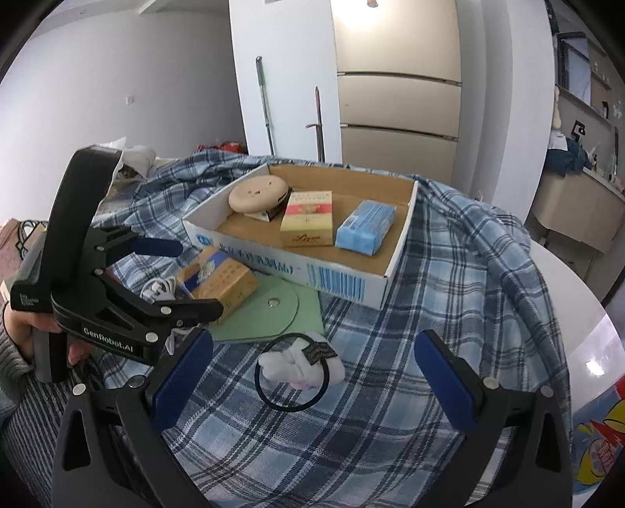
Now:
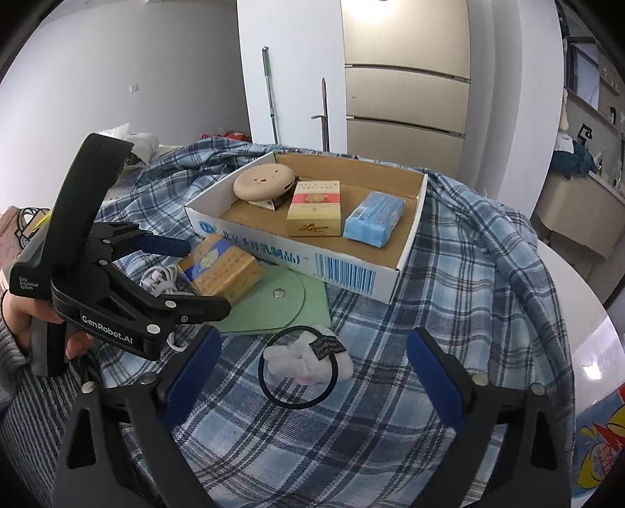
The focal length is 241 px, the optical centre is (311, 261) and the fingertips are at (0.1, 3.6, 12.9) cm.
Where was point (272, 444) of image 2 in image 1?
[268, 446]
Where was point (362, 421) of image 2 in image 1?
[354, 422]
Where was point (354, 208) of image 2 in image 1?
[345, 218]
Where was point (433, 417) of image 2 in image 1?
[424, 418]
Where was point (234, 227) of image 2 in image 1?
[230, 239]
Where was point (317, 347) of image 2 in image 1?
[309, 352]
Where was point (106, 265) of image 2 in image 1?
[102, 274]
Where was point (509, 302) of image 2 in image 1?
[500, 303]
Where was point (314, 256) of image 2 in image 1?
[306, 266]
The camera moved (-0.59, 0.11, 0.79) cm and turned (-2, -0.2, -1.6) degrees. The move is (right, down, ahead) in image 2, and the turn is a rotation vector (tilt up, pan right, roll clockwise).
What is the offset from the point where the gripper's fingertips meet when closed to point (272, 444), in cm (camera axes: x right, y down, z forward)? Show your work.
Match in image 1: (268, 446)
Lens distortion: too large to triangulate
Depth ≈ 11.4 cm
Right of the camera ≈ -2.4 cm
Down from the camera ≈ 11.2 cm
From the fingertips = (right, down, depth) - fingertips = (-2.4, 11.2, 11.4) - (0.1, 3.6, 12.9) = (-2.5, 7.6, -1.5) cm
Would closing now pinch that exact spot? no
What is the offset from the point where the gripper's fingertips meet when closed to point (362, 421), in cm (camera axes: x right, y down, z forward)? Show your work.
Match in image 1: (354, 422)
Lens distortion: too large to triangulate
Depth ≈ 12.2 cm
Right of the camera ≈ 3.1 cm
Down from the camera ≈ 9.9 cm
From the fingertips = (right, down, depth) - fingertips = (3.1, 9.9, 12.2) - (0.1, 3.6, 12.9) = (3.0, 6.3, -0.7) cm
Would closing now pinch that exact spot? no
